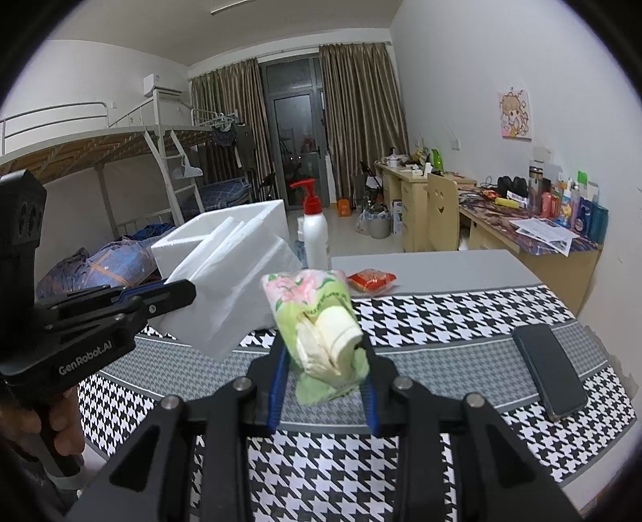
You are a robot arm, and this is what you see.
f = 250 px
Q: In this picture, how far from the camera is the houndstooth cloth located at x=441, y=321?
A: Depth: 33.5 cm.
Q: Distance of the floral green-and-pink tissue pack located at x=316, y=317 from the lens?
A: It's 10.8 cm away.
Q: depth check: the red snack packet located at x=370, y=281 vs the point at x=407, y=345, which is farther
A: The red snack packet located at x=370, y=281.
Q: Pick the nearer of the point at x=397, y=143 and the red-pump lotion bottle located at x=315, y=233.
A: The red-pump lotion bottle located at x=315, y=233 is closer to the camera.
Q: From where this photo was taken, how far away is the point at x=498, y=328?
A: I'd estimate 29.6 cm.
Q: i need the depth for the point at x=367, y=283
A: Depth: 41.6 cm.
